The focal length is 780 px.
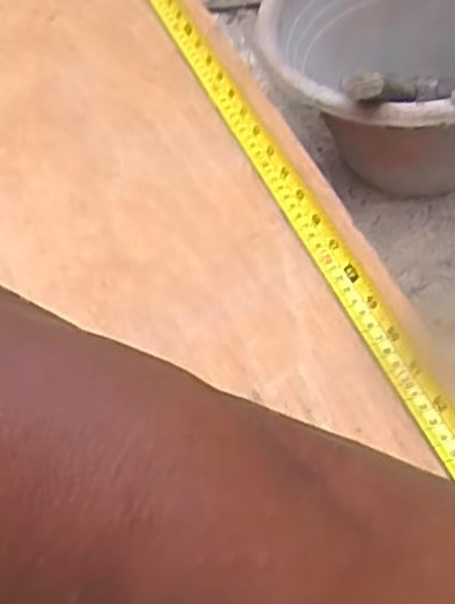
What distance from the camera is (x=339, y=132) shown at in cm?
66.4

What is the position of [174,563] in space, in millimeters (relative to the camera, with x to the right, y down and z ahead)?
(-7, 35, 105)

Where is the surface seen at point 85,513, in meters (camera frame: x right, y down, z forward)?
(-0.018, 0.028, 0.103)

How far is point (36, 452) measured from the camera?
102 millimetres

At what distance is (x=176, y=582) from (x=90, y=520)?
0.014m

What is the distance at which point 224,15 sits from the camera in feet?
3.110

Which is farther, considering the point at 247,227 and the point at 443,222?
the point at 443,222

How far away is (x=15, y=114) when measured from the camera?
0.672 meters

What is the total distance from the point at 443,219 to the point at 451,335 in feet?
0.426

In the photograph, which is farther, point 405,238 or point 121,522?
point 405,238

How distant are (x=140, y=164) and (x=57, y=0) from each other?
0.962ft

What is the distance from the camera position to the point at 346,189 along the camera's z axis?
0.739 meters

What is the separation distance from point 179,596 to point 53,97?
2.018 ft

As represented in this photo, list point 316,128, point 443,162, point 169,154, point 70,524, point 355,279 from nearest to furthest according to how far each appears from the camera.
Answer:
point 70,524 < point 355,279 < point 169,154 < point 443,162 < point 316,128

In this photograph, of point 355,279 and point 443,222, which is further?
point 443,222

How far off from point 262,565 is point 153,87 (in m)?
0.567

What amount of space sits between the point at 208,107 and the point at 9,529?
533 mm

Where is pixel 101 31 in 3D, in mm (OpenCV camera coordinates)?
(-110, -238, 686)

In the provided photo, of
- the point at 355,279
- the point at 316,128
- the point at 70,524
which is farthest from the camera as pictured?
the point at 316,128

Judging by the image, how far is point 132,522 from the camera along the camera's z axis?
104 millimetres

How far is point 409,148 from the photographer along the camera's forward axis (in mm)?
665

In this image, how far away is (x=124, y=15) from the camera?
699mm

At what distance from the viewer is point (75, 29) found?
0.706 meters
